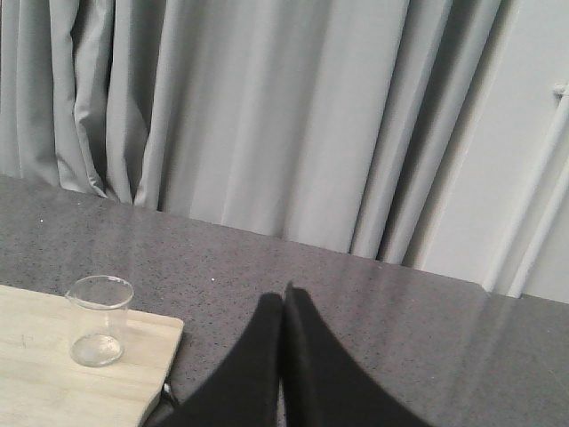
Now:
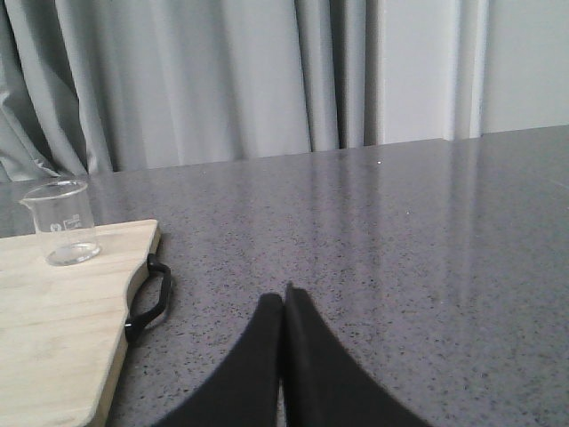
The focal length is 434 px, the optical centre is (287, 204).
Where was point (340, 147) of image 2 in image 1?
[377, 258]
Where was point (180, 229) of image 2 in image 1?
[202, 333]
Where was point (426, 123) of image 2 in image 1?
[469, 265]
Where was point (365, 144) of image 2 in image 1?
[403, 264]
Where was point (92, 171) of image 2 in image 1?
[137, 203]
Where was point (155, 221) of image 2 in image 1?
[181, 323]
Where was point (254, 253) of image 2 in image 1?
hidden
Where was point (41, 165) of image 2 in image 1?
[93, 183]
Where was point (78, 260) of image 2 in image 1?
[99, 362]
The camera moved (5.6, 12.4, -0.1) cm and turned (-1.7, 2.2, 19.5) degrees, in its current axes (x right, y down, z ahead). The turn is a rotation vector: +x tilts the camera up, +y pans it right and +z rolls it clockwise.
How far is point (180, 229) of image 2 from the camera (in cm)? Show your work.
Same point in image 1: (202, 333)
Lens distortion: small
With the camera's turn undone = (202, 333) rotated by (1.7, -2.2, -19.5) degrees = (232, 344)
Parallax in y = 344 - 229 = 115 px
Pixels from centre = 344 - 204 = 140 px
Depth = (focal length * move down - pixels from centre * move ahead) / parallax = (434 * 12.4 - 140 * (-0.1)) / 115 = (5381.6 - (-14)) / 115 = 5395.6 / 115 = 46.9 cm
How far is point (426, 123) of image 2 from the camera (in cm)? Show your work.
Same point in image 1: (469, 265)
Lens distortion: small
With the camera's turn undone = (469, 265) rotated by (1.7, -2.2, -19.5) degrees = (457, 191)
Parallax in y = 191 - 123 = 68 px
Pixels from centre = 191 - 204 = -13 px
Depth = (focal length * move down - pixels from centre * move ahead) / parallax = (434 * 12.4 - (-13) * (-0.1)) / 68 = (5381.6 - 1.3) / 68 = 5380.3 / 68 = 79.1 cm
